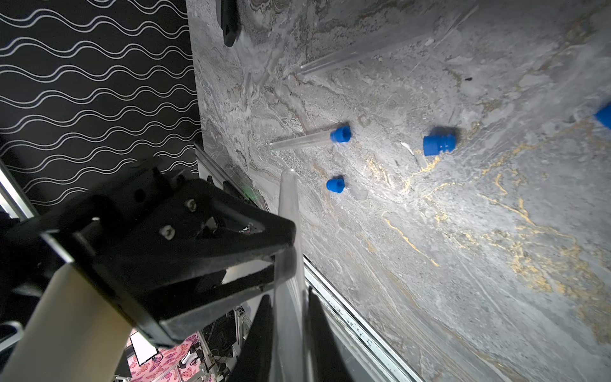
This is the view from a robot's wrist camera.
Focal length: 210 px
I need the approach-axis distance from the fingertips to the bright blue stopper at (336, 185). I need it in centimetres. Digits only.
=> 17.6
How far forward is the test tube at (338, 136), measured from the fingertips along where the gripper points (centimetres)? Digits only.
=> 17.3
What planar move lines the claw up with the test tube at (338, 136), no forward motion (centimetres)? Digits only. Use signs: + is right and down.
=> [4.5, -3.0]
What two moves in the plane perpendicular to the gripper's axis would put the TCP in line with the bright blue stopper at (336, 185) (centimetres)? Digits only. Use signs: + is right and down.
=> [4.7, 2.8]
